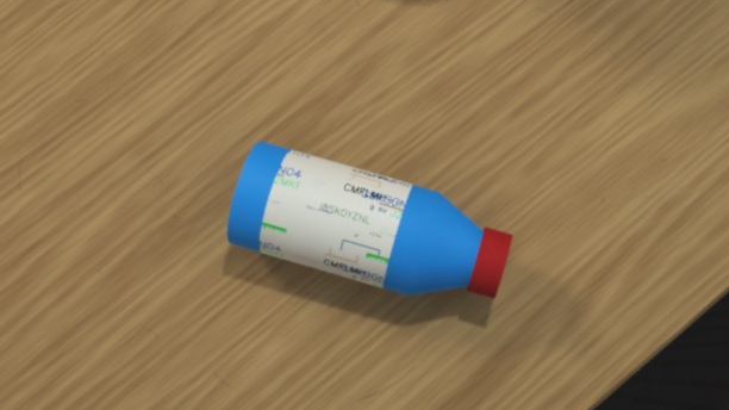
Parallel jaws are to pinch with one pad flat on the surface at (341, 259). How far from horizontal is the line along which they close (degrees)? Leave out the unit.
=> 40
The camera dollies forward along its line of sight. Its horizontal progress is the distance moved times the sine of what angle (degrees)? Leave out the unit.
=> 9
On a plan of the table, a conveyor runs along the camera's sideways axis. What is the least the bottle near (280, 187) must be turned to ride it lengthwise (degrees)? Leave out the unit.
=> 17
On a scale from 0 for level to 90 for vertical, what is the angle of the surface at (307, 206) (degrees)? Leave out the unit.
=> 3
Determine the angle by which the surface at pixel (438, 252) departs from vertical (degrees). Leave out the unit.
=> 63
